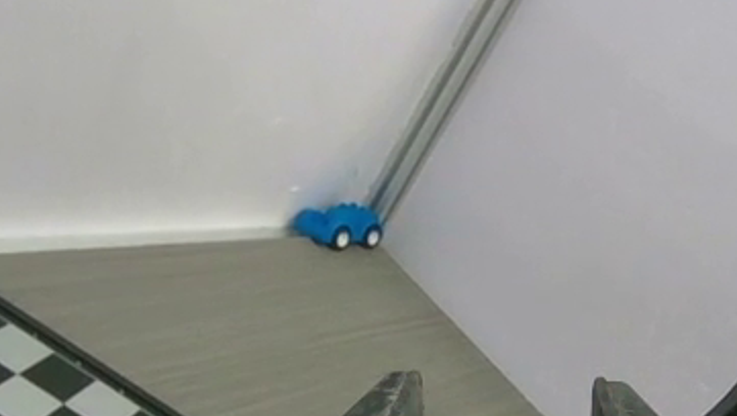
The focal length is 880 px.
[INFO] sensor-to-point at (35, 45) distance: 68.3 centimetres
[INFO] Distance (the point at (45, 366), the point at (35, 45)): 22.8 centimetres
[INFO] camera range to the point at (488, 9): 95.2 centimetres
